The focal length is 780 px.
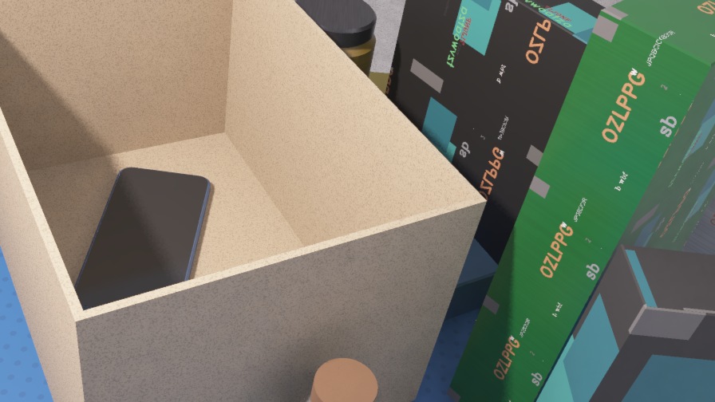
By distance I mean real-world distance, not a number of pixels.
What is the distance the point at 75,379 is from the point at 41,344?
119 mm

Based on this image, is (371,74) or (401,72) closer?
(401,72)

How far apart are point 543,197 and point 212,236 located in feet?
0.900

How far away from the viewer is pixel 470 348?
1.533ft

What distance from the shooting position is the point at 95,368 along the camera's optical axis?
31.3 cm

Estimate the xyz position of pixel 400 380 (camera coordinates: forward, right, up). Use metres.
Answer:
(0.465, 0.026, -0.108)

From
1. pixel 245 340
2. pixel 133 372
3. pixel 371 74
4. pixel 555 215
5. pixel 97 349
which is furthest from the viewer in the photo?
pixel 371 74

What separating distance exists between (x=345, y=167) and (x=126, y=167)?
0.696ft

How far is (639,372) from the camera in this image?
1.188 feet

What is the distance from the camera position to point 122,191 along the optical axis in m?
0.580

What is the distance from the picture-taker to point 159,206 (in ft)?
1.884

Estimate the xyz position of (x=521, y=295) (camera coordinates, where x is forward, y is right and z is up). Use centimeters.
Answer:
(42.1, 8.9, -5.1)

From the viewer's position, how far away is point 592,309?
1.261 feet

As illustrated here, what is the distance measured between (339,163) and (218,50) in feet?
0.573

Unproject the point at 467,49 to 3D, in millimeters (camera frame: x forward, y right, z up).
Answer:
(542, 77, 106)

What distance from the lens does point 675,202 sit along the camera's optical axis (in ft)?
1.360

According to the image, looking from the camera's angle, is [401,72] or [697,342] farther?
[401,72]

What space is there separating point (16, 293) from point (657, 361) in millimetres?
391

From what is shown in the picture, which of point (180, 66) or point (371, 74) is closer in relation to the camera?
point (180, 66)

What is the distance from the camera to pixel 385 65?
2331 mm

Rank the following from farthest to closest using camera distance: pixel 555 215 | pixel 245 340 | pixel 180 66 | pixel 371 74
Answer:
1. pixel 371 74
2. pixel 180 66
3. pixel 555 215
4. pixel 245 340

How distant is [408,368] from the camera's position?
46.1 centimetres

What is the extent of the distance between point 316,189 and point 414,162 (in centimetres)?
12.9
